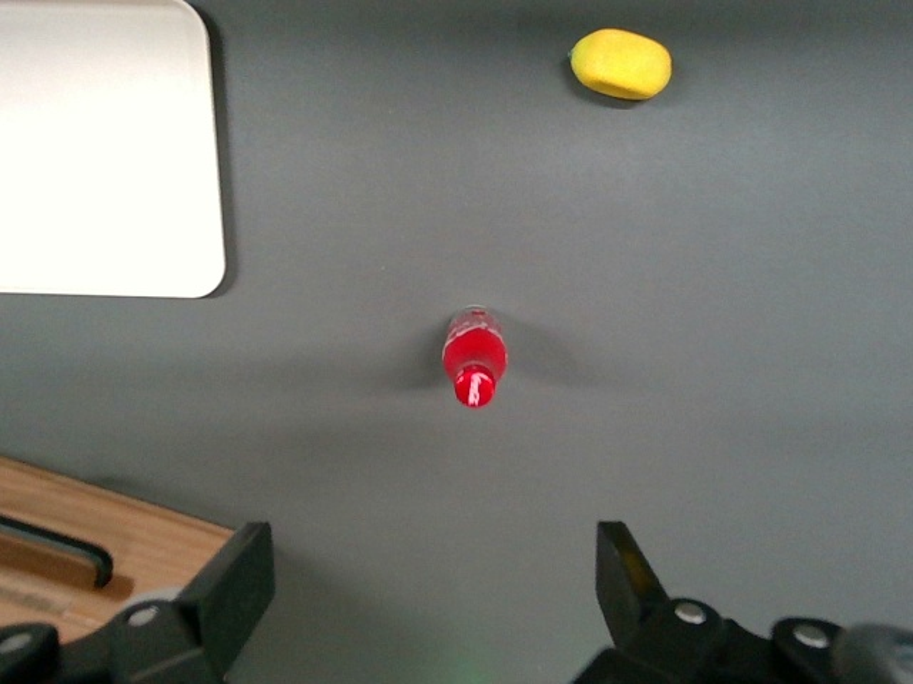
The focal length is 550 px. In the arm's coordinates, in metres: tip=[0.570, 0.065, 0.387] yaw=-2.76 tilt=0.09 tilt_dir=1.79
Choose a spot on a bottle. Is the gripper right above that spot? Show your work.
Bottle: pixel (474, 355)
Going straight down, the gripper lands at: (460, 310)
Gap right in the image ≈ 0.013 m
Gap up in the image ≈ -0.013 m
Image right, in the arm's axes = (cos(yaw), sin(yaw)) = (cos(-2.76), sin(-2.76)) = (-0.928, -0.372)
Image up, in the arm's axes = (-sin(yaw), cos(yaw)) = (0.372, -0.928)
Move = gap right × image right + gap up × image up = 0.013 × (-0.928, -0.372) + (-0.013) × (0.372, -0.928) = (-0.017, 0.007) m
Target = tip + move = (0.570, 0.065) + (-0.017, 0.007) = (0.553, 0.072) m
Distance to move = √((-0.017)² + 0.007²) = 0.018 m
Lined up (within 0.02 m)? 0.018 < 0.02, so yes
